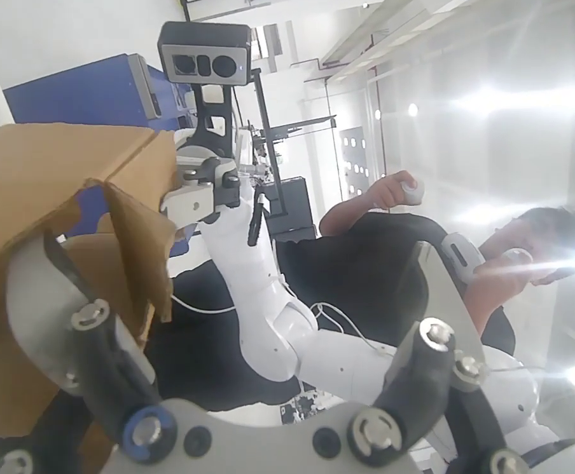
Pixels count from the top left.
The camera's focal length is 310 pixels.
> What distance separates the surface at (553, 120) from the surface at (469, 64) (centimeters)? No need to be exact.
approx 174 centimeters
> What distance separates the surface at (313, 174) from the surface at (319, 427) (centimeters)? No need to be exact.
approx 660 centimeters
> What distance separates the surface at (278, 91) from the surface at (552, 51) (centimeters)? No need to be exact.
approx 484 centimeters
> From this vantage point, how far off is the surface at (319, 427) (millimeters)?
62 millimeters.
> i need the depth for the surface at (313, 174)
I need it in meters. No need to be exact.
The depth is 6.50 meters.
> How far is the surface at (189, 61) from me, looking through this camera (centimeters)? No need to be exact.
Looks like 21 centimeters.
